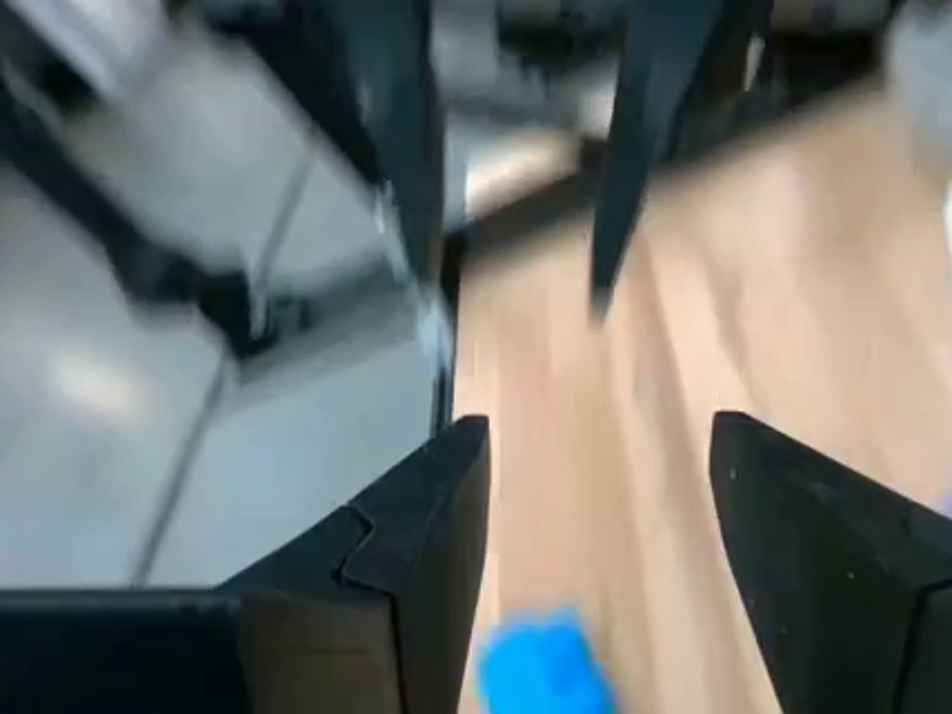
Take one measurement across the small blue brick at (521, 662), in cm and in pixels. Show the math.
Actual size ≈ 6.1 cm
Endpoints: (479, 662), (595, 662)
Size in the image = 595 − 479 = 116 px
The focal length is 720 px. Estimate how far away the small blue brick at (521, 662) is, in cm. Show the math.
Distance = focal length × actual size / size in the image = 720 × 6.1 / 116 = 37.9 cm
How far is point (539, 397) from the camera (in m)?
0.534
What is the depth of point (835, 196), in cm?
51.8
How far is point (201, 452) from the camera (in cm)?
229.6
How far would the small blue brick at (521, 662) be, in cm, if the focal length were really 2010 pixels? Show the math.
Distance = focal length × actual size / size in the image = 2010 × 6.1 / 116 = 105.7 cm
